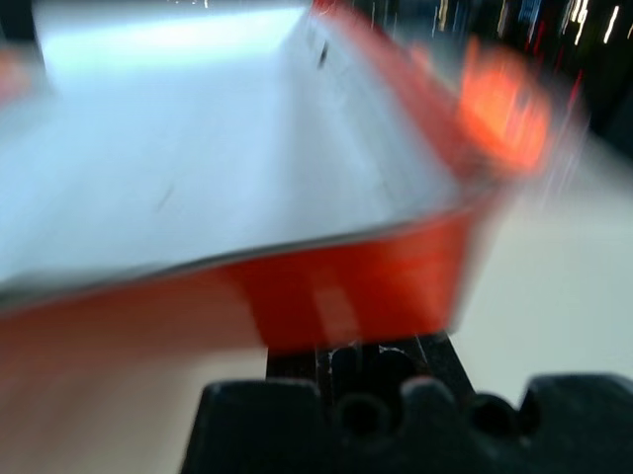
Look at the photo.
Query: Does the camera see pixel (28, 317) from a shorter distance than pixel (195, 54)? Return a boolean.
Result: true
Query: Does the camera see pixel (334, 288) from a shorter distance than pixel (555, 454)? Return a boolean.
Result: false
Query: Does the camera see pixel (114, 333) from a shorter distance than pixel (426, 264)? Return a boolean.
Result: false
